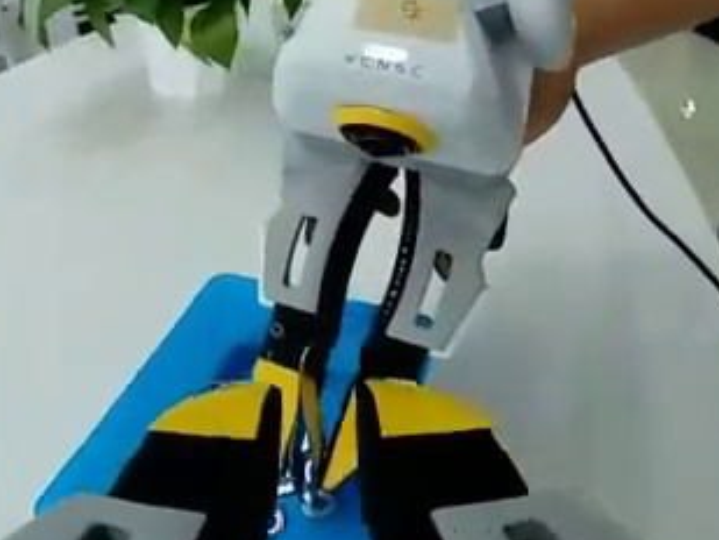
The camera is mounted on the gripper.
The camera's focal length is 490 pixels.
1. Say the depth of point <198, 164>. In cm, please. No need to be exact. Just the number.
46
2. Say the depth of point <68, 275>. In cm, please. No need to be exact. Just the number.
33
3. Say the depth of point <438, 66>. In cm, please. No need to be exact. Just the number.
10
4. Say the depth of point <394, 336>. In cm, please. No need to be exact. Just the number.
17
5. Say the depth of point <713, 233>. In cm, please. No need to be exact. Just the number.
36
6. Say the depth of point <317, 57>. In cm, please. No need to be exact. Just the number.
11
